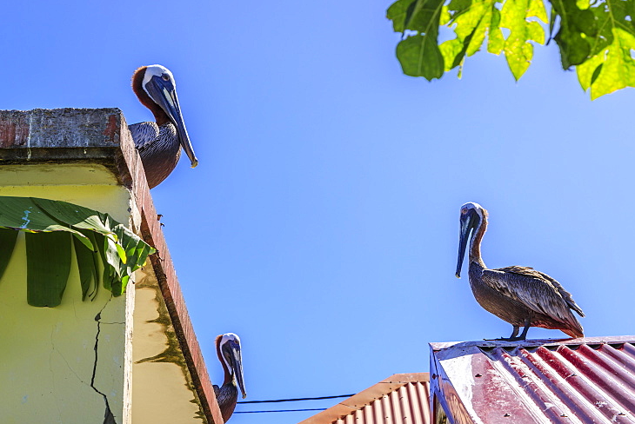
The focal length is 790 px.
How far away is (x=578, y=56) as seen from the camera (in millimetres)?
1637

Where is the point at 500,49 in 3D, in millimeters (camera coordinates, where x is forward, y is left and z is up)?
(1842, -422, 375)

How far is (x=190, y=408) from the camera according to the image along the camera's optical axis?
4466mm

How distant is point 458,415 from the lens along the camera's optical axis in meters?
4.75

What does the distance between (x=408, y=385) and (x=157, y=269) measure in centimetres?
762

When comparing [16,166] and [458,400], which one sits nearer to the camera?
[16,166]

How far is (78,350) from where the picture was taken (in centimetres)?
287

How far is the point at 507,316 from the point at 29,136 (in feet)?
19.2

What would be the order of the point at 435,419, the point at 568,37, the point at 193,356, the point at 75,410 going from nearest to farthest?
the point at 568,37
the point at 75,410
the point at 193,356
the point at 435,419

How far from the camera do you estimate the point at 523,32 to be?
1837mm

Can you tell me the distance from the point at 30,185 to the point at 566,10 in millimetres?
2268

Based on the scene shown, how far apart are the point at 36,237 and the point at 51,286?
19cm

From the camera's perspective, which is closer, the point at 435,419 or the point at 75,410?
the point at 75,410

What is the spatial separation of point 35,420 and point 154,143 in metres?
4.22

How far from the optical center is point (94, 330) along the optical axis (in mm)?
2902

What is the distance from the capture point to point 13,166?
3087 millimetres

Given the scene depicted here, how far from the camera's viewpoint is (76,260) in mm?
2907

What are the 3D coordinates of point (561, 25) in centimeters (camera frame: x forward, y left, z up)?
(165, -50, 38)

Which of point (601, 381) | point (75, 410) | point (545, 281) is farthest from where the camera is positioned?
point (545, 281)

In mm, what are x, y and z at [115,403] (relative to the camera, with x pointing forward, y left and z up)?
(2778, 714, -678)

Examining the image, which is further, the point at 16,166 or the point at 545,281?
the point at 545,281

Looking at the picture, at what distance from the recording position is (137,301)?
360 cm

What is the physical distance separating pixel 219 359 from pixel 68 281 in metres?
8.96
